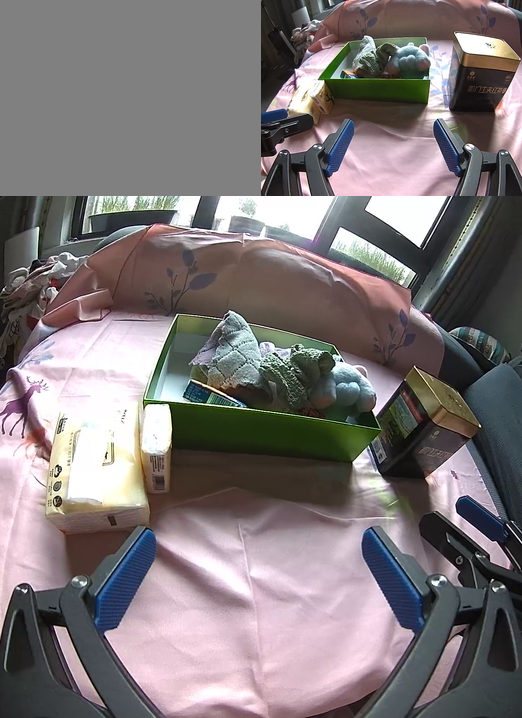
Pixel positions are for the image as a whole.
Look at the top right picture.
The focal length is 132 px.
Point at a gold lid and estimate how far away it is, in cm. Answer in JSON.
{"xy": [487, 49], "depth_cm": 18.0}
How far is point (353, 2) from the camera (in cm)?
60.4
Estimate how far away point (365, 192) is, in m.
0.163
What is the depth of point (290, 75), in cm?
116.5
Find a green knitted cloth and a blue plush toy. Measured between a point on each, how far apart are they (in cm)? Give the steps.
Green knitted cloth: pixel (378, 59), depth: about 28.8 cm
Blue plush toy: pixel (410, 61), depth: about 27.0 cm
Gap across the image: about 6.9 cm
Depth gap = 28.8 - 27.0 = 1.8 cm
Distance = sqrt(gap across the image^2 + depth gap^2) = sqrt(6.9^2 + 1.8^2) = 7.1 cm
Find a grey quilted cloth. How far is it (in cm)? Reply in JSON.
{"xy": [364, 48], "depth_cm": 35.9}
